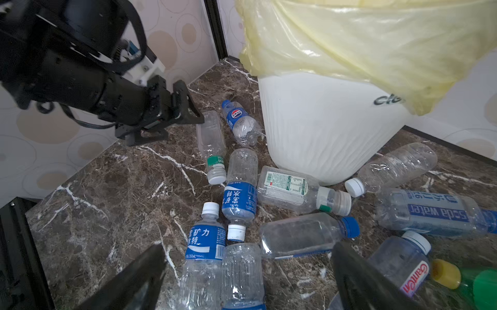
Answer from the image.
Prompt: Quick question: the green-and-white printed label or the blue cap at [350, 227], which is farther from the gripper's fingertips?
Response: the blue cap

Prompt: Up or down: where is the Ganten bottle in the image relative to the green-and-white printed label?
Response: down

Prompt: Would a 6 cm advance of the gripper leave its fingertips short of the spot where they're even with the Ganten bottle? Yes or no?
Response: yes

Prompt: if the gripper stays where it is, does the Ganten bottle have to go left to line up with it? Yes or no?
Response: yes

